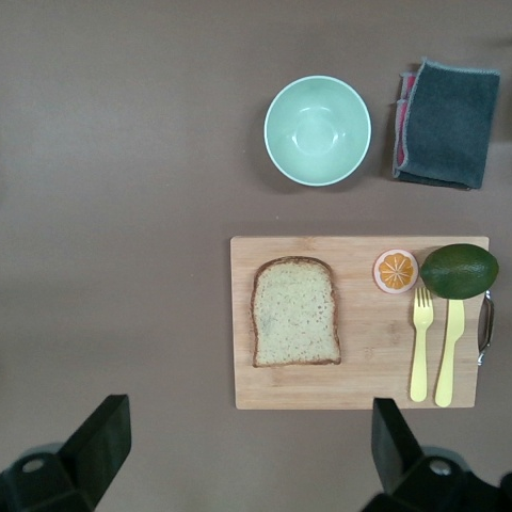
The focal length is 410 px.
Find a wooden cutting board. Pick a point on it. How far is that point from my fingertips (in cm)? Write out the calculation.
Where the fingertips would meet: pixel (254, 408), depth ≈ 16.4 cm
Wooden cutting board: pixel (376, 319), depth ≈ 54.4 cm
Forward = object depth - fingertip depth = 54.4 - 16.4 = 38.0 cm
Right of the fingertips ≈ 13.4 cm
Down from the fingertips ≈ 2.1 cm
Total distance = √(forward² + right² + down²) = √(38.0² + 13.4² + 2.1²) = 40.3 cm
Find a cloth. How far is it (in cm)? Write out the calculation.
Position in the image: (446, 104)
Edge pixels: (395, 116), (489, 132)
Size in pixels = √((489 - 395)² + (132 - 116)²) = 95 px
Real size ≈ 11.7 cm
Distance = focal length × real size / size in pixels = 410 × 11.7 / 95 = 50.5 cm
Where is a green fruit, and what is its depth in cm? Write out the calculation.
Position in the image: (458, 271)
Edge pixels: (459, 243), (459, 299)
Size in pixels = 299 - 243 = 56 px
Real size ≈ 6.5 cm
Distance = focal length × real size / size in pixels = 410 × 6.5 / 56 = 47.6 cm
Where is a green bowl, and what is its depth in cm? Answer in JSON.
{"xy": [318, 128], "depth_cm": 50.3}
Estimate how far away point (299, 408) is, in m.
0.568
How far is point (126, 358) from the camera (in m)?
0.569
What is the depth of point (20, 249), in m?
0.544
